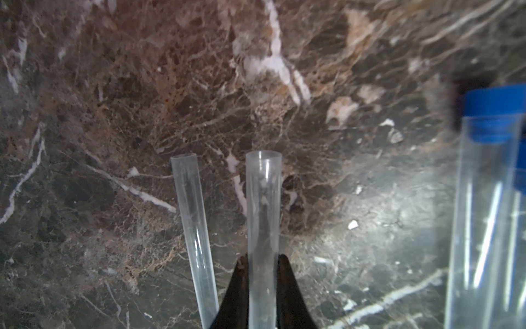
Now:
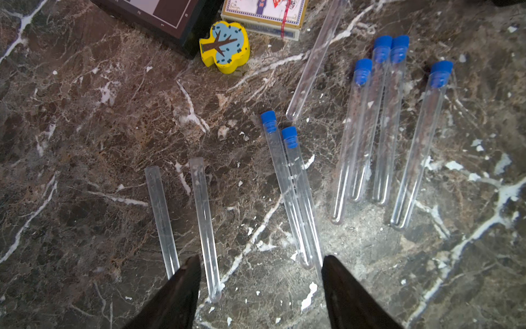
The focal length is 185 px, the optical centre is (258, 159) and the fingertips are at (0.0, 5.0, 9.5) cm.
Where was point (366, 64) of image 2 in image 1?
out of view
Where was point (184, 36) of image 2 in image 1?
out of view
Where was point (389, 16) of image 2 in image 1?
out of view
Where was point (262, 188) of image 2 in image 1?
[400, 247]
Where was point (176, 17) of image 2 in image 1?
out of view
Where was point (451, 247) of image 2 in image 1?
out of view
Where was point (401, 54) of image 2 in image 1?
out of view
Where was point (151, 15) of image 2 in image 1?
out of view
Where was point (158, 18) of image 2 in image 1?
out of view
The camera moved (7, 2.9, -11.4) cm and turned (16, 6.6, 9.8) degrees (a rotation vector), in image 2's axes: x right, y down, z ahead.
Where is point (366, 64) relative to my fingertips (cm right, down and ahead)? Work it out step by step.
Same point in image 1: out of view, so can't triangulate
Estimated depth ≈ 18.5 cm
Right of the camera ≈ 10.8 cm
Down from the camera ≈ -8.9 cm
From the fingertips = (right, down, depth) − fingertips = (10.8, -8.9, 18.5) − (0.0, 5.0, 9.5) = (10.8, -13.9, 9.0) cm
Would closing now pinch that exact spot? no
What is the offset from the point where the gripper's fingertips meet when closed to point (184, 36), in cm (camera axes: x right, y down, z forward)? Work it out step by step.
Same point in image 1: out of view, so can't triangulate
Estimated depth ≈ 19.6 cm
Right of the camera ≈ -7.9 cm
Down from the camera ≈ -12.3 cm
From the fingertips = (right, down, depth) − fingertips = (-7.9, -12.3, 19.6) − (0.0, 5.0, 9.5) = (-7.9, -17.3, 10.1) cm
Would closing now pinch that exact spot? no
